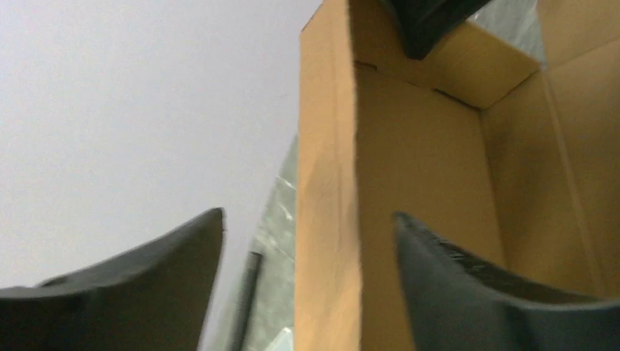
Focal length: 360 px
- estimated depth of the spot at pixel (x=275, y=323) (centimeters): 54.6
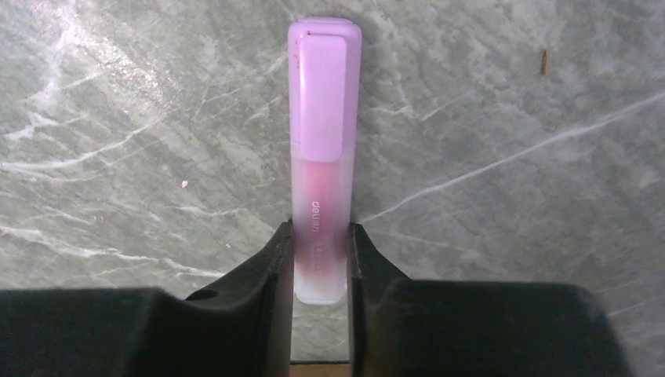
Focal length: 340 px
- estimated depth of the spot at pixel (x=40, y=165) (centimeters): 13.7
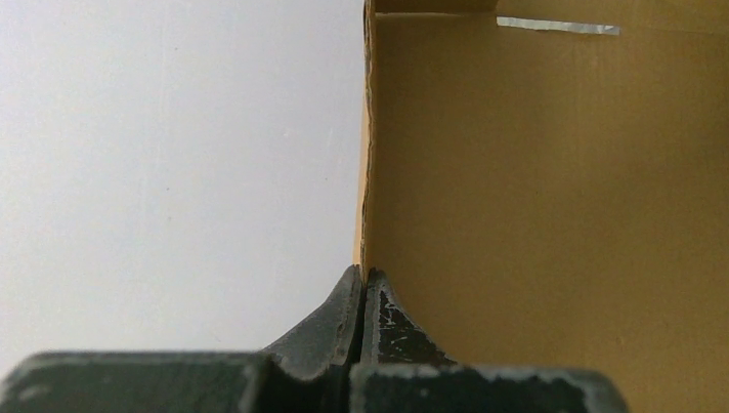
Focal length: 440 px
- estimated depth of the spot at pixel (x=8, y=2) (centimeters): 42.2
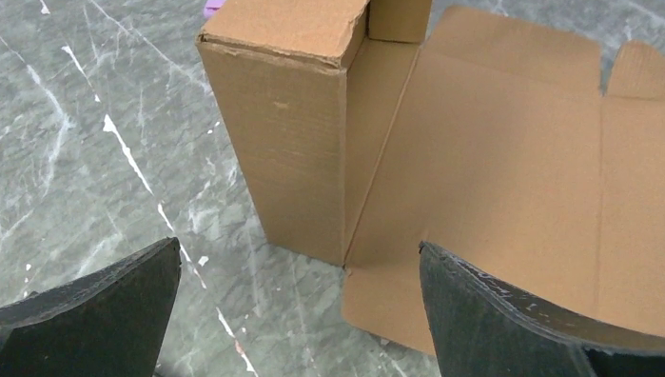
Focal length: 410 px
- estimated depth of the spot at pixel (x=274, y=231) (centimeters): 28.2
